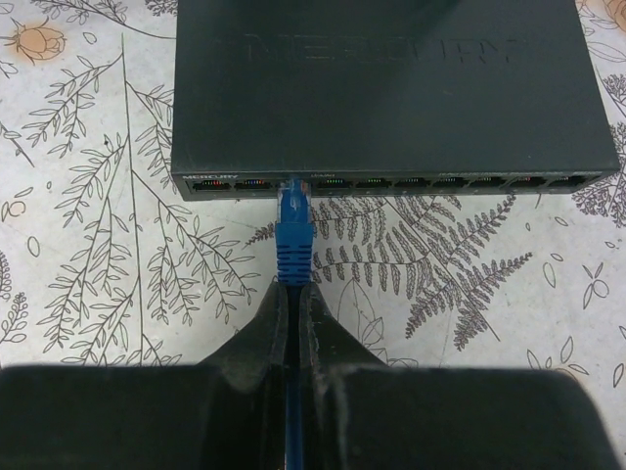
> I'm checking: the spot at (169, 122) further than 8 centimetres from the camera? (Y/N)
Y
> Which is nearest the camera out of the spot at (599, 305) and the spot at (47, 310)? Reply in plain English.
Comparing how far the spot at (599, 305) and the spot at (47, 310) are from the camera, the nearer is the spot at (47, 310).
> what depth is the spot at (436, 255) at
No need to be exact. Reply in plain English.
The depth at the spot at (436, 255) is 16 centimetres.
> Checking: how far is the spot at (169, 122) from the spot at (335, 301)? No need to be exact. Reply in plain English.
In the real scene, the spot at (169, 122) and the spot at (335, 301) are separated by 10 centimetres, point to point.
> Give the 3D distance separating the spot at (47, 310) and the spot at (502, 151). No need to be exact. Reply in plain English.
The 3D distance between the spot at (47, 310) and the spot at (502, 151) comes to 17 centimetres.
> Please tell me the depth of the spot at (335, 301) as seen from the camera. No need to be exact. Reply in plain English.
Measured from the camera, the spot at (335, 301) is 15 centimetres away.
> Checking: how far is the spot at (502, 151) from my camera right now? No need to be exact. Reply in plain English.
The estimated depth of the spot at (502, 151) from the camera is 15 centimetres.
